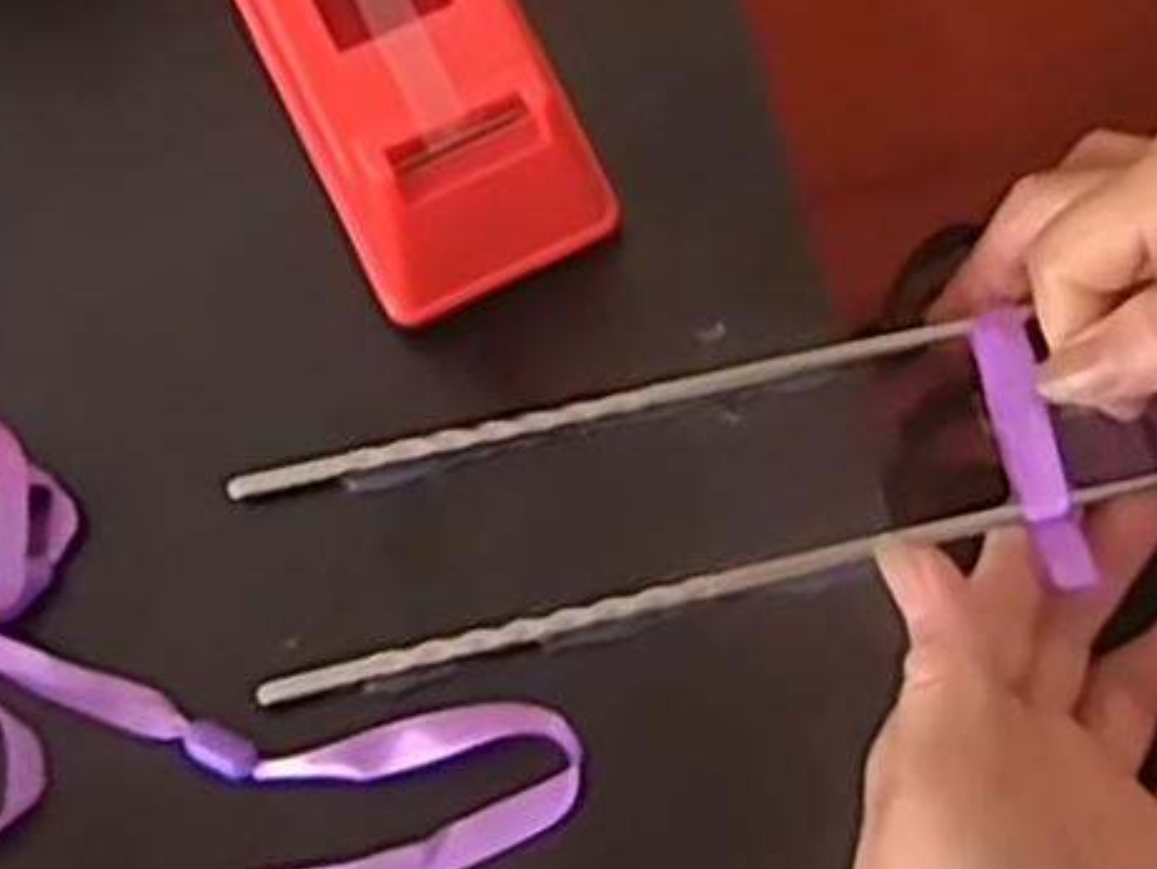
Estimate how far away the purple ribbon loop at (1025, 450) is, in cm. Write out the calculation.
Edge pixels: (990, 312), (1071, 593)
True span ~ 6.8 cm
Apparent span = sqrt((1071 - 990)**2 + (593 - 312)**2) = 292 px
Focal length ~ 1820 px
Distance = focal length * true span / apparent span = 1820 * 6.8 / 292 = 42.4 cm
